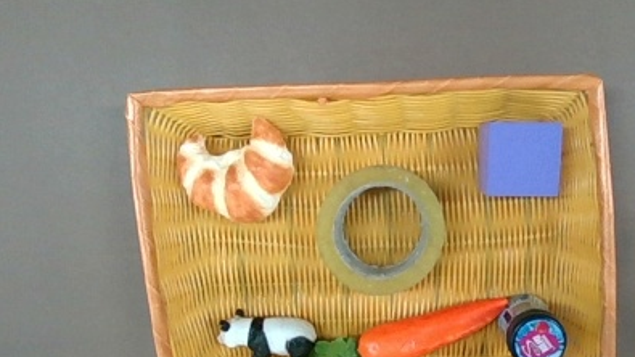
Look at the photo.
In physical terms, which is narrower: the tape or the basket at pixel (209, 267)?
The tape.
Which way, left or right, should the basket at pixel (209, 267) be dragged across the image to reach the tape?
Right.
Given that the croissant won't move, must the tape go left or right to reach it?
Left.
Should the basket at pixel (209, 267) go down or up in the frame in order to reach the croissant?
Up.
